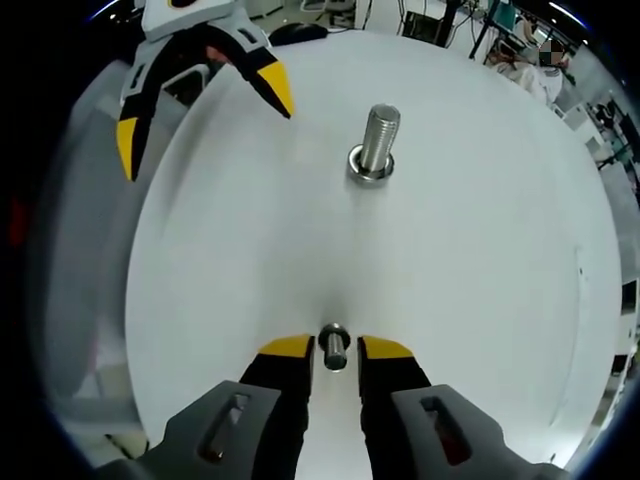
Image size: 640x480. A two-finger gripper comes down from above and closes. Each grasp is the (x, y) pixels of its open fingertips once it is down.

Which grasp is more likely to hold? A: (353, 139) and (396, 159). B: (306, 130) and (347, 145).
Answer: A

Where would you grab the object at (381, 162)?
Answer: [[346, 128], [405, 170]]

